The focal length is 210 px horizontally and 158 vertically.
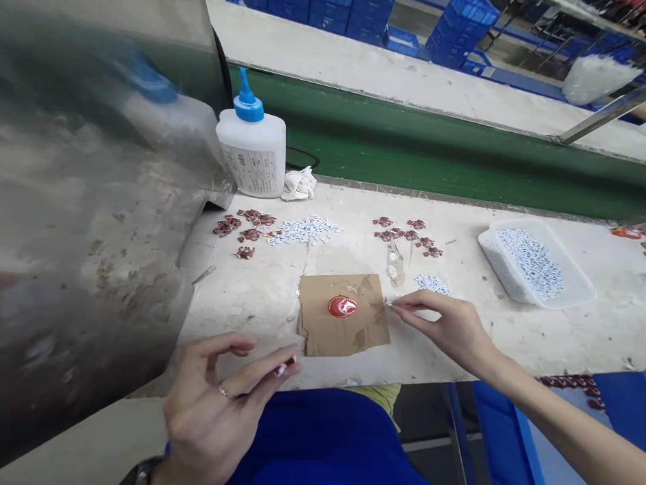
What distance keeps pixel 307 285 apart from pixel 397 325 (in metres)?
0.16

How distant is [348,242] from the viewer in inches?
14.42

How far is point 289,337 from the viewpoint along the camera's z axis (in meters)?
0.28

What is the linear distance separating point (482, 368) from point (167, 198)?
1.196 feet

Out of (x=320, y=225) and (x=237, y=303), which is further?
(x=320, y=225)

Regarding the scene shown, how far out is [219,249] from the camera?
31.9cm

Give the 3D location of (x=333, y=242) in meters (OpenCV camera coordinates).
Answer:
(0.020, 0.000, 0.359)

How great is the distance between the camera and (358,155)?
46.9cm

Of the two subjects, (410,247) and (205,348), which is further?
(410,247)

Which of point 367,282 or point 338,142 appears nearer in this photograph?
point 367,282

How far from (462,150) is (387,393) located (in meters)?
0.78

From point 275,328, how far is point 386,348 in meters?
0.16

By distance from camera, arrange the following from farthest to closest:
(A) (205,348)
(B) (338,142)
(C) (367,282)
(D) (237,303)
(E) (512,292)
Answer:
(B) (338,142), (E) (512,292), (C) (367,282), (D) (237,303), (A) (205,348)

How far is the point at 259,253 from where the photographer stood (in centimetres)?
32.7

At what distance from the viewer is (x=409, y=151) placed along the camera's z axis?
506 millimetres

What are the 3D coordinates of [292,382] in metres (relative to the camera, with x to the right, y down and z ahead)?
(-0.037, 0.230, 0.264)

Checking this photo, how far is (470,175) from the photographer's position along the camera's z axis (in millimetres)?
514

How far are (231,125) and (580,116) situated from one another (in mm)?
1384

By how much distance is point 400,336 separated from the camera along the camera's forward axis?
30.2 cm

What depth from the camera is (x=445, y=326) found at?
0.23 metres

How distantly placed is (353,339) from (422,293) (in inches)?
5.04

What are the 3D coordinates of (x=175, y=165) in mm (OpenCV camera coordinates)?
(-120, -83, 183)

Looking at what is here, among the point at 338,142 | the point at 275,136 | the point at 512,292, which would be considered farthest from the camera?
the point at 338,142
